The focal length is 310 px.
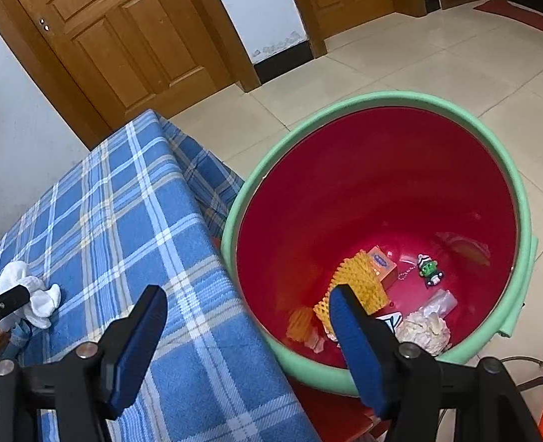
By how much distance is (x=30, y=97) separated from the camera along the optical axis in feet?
3.532

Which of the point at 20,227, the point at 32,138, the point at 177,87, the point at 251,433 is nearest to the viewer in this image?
the point at 251,433

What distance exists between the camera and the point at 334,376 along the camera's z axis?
0.155m

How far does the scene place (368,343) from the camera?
82 millimetres

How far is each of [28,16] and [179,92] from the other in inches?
40.77

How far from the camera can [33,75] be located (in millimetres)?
1023

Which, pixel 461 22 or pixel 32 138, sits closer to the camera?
pixel 32 138

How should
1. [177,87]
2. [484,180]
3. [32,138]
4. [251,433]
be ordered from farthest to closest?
[177,87]
[32,138]
[484,180]
[251,433]

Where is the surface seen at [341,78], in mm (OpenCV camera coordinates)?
(352, -691, 1364)

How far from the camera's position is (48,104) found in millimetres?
1150

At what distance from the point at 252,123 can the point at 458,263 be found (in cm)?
117.7

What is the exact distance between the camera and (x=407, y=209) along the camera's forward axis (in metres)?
0.364

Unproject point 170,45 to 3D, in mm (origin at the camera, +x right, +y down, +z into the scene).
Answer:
(-540, -966, 1429)

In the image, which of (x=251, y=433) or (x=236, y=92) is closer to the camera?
(x=251, y=433)

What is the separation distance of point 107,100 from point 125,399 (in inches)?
72.20

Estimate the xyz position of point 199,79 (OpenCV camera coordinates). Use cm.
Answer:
(-41.1, -82.5, 162.1)

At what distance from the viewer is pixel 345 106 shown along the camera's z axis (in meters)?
0.269

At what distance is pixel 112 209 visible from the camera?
28.2 centimetres

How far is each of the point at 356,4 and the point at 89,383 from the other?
2220 millimetres

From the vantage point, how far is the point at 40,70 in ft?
3.370

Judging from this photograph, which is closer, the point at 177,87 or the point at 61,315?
the point at 61,315

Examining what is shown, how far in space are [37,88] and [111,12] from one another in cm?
55.9

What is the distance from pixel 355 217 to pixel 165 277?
0.256 metres
